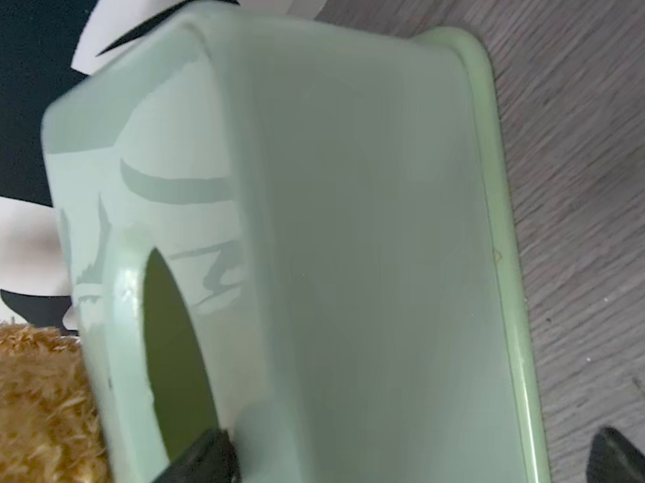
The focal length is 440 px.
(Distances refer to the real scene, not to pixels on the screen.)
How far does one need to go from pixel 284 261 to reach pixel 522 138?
0.097m

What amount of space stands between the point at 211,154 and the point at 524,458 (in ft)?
0.475

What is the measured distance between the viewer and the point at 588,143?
123mm

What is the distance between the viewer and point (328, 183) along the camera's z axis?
0.330ft

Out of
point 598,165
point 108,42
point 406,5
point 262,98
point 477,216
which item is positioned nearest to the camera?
point 262,98

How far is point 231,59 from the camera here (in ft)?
0.288

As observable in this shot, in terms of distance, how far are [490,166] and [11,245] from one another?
0.986ft

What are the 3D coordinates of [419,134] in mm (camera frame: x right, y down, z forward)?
(29, -30, 124)

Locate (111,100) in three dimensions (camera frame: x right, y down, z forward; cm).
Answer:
(-5.0, -3.3, 12.0)

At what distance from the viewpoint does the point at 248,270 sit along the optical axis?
91 mm

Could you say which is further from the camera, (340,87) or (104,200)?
(104,200)

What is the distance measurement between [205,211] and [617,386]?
134mm

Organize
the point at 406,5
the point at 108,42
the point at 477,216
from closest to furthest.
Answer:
the point at 477,216 < the point at 406,5 < the point at 108,42

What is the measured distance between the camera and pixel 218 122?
0.294 ft

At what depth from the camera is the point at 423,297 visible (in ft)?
0.395

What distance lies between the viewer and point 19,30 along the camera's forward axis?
0.203 meters

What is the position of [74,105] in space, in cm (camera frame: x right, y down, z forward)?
(-6.7, -3.7, 13.8)

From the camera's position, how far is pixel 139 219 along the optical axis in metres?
0.120

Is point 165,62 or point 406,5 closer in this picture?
point 165,62

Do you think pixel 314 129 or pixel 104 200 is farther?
pixel 104 200

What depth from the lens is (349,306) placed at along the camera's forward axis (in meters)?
0.102

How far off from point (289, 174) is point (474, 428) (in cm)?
9.4

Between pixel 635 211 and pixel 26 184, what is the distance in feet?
0.992
